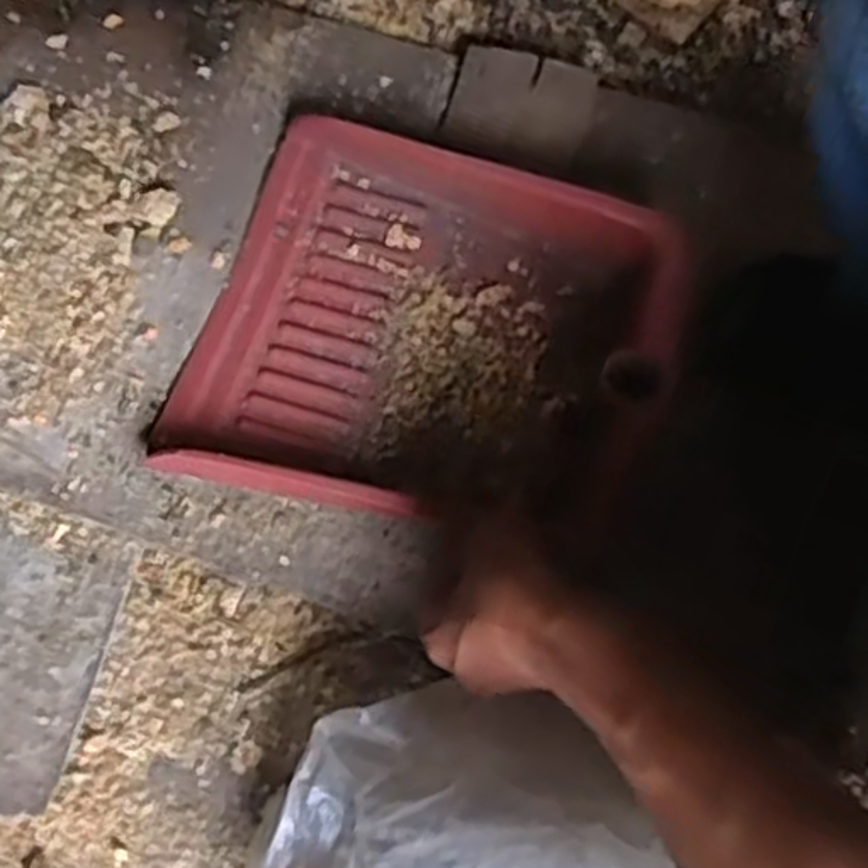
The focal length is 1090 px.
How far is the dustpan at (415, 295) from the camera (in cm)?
66.3
